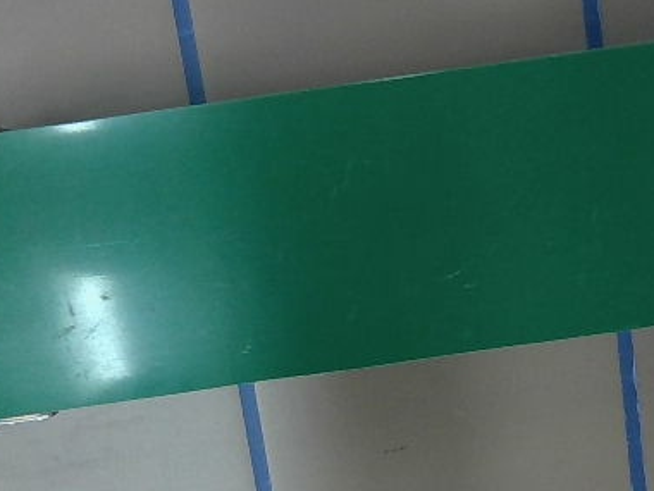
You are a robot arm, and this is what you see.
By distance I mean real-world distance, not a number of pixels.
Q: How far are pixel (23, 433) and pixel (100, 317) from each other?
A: 12.8 centimetres
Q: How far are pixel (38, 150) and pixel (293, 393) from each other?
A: 21.0 centimetres
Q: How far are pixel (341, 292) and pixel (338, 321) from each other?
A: 1.6 centimetres
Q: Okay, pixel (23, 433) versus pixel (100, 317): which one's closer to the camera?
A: pixel (100, 317)
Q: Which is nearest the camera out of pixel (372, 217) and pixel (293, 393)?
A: pixel (372, 217)
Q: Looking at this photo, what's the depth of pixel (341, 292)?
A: 42.7 centimetres
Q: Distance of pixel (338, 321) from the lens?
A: 42.8 centimetres
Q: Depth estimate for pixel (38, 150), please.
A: 41.3 centimetres
